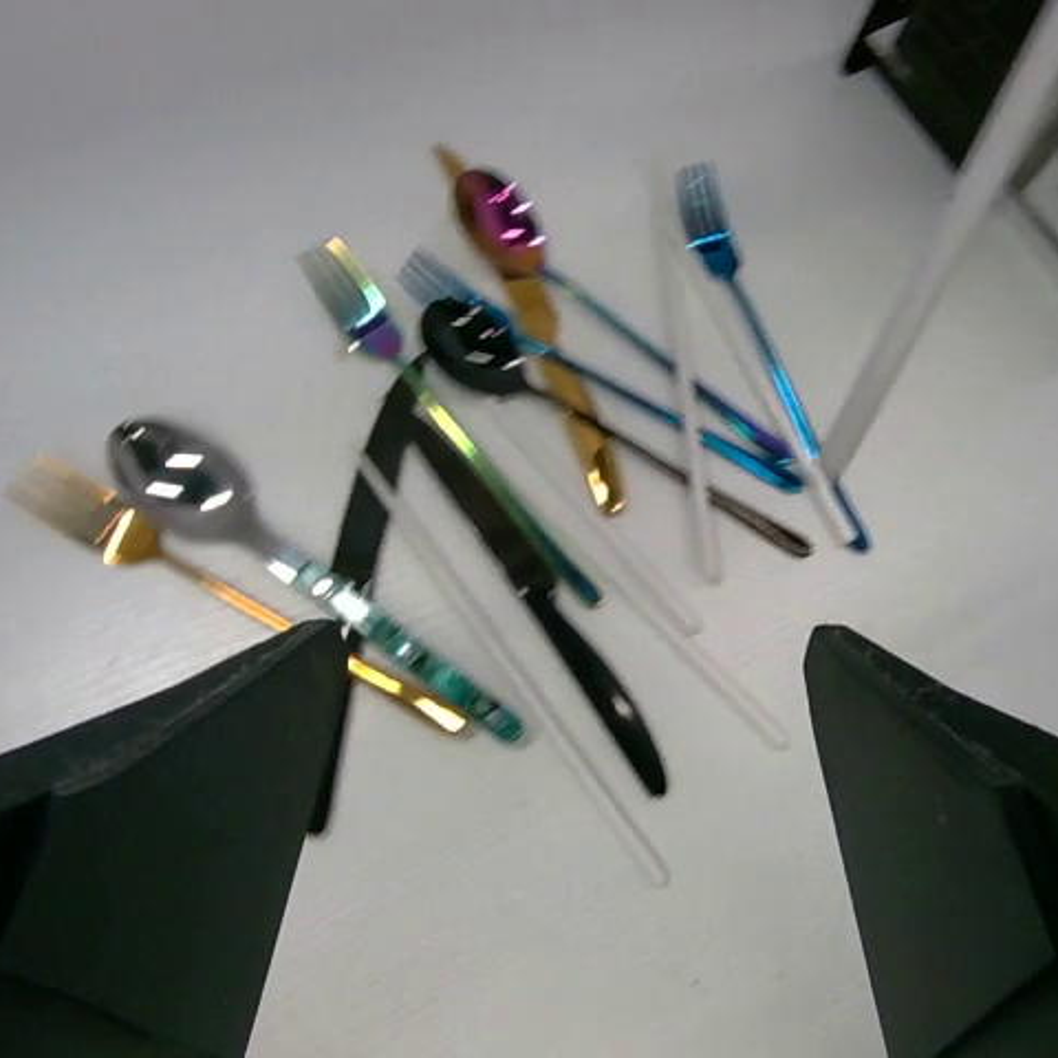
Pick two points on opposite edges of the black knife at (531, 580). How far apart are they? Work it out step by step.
Actual span ≈ 19.1 cm
Edge pixels: (426, 422), (666, 781)
Apparent span = √((666 - 426)² + (781 - 422)²) = 432 px
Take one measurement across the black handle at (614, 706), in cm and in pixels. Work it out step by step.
Actual span ≈ 9.7 cm
Edge pixels: (544, 596), (666, 787)
Apparent span = √((666 - 544)² + (787 - 596)²) = 227 px
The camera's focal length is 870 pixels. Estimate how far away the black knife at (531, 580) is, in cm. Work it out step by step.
Distance from the camera = focal length · actual span / apparent span = 870 · 19.1 / 432 = 38.5 cm
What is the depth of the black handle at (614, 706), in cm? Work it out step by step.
Distance from the camera = focal length · actual span / apparent span = 870 · 9.7 / 227 = 37.2 cm
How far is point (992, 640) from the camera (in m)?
0.404
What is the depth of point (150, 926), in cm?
8.8
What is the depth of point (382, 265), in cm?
41.7
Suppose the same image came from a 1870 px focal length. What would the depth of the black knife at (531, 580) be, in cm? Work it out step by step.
Distance from the camera = focal length · actual span / apparent span = 1870 · 19.1 / 432 = 82.7 cm
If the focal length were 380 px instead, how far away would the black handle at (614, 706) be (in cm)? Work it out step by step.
Distance from the camera = focal length · actual span / apparent span = 380 · 9.7 / 227 = 16.2 cm
